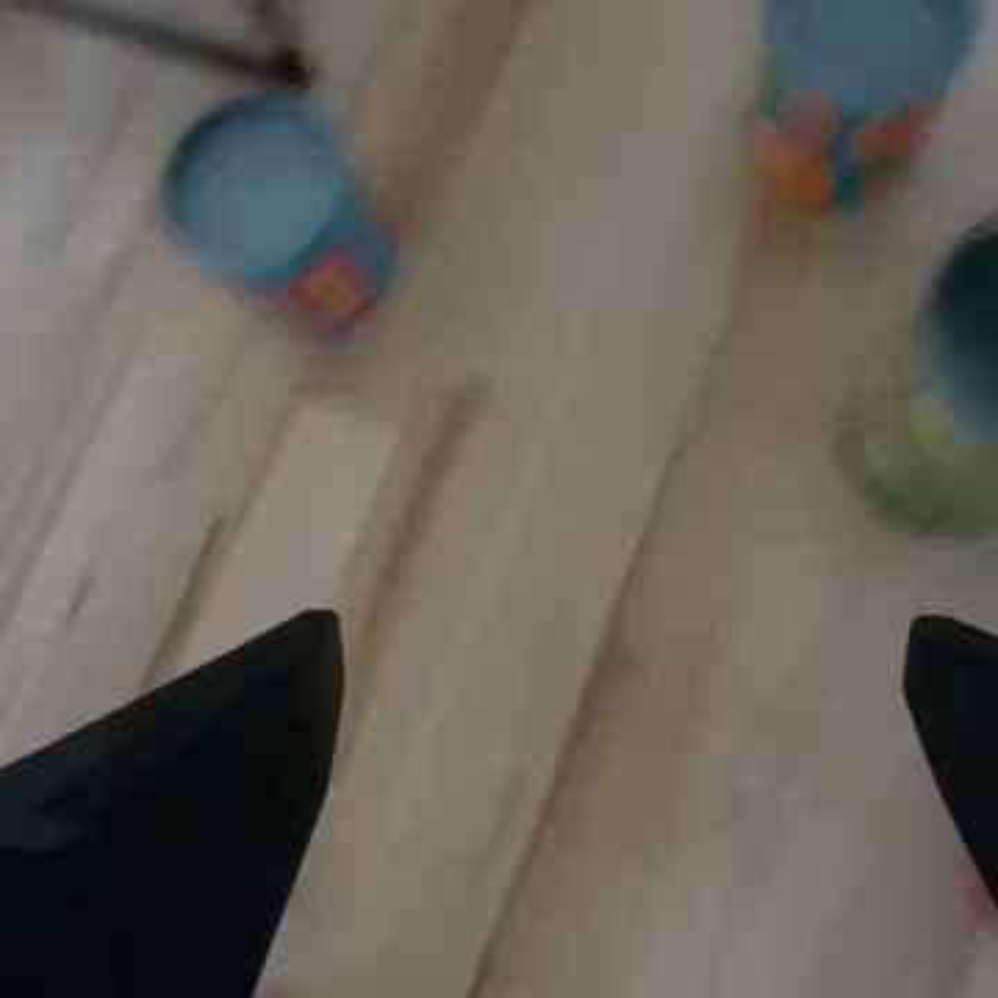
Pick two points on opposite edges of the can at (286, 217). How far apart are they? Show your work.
Actual span: about 5.5 cm
Opposite edges: (210, 268), (353, 173)
Span in the image = sqrt((353 - 210)^2 + (268 - 173)^2) = 172 px
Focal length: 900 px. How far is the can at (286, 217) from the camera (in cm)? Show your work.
Depth = focal length * actual span / span in the image = 900 * 5.5 / 172 = 28.8 cm
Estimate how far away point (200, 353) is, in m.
0.340
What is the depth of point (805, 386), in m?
0.311
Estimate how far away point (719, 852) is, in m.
0.288
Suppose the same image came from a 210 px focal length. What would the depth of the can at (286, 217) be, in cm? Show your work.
Depth = focal length * actual span / span in the image = 210 * 5.5 / 172 = 6.7 cm
